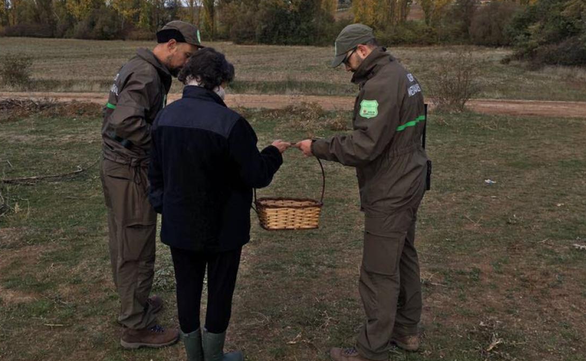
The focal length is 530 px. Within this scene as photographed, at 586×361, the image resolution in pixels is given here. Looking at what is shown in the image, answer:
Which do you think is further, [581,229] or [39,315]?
[581,229]

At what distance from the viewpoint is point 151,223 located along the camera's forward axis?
3.50 metres

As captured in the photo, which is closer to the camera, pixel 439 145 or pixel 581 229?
pixel 581 229

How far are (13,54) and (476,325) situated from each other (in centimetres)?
4787

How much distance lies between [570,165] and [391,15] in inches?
2229

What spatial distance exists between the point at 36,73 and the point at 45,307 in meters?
31.4

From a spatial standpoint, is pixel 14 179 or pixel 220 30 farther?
pixel 220 30

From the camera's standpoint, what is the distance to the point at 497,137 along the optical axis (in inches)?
444

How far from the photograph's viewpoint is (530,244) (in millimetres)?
5444

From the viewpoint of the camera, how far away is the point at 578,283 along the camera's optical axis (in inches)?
177

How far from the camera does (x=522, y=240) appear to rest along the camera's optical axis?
555cm

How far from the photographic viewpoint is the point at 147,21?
69.4 m

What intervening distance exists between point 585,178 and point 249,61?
1411 inches

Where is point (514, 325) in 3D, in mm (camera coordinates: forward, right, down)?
(3803, 1594, 1047)

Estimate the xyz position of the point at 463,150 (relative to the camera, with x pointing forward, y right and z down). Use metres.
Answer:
(10.09, 3.28, -0.59)

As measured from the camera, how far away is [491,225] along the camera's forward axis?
6036 mm

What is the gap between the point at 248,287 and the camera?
14.7ft

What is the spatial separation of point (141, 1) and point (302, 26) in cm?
2399

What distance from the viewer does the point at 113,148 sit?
3.37 m

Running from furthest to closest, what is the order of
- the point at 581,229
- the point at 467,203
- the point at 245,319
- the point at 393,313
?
the point at 467,203, the point at 581,229, the point at 245,319, the point at 393,313

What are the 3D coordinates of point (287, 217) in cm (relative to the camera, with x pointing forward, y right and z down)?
(352, -4, 25)

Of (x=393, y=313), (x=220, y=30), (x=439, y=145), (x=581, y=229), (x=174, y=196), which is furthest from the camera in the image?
(x=220, y=30)

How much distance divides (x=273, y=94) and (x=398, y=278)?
19.4 metres
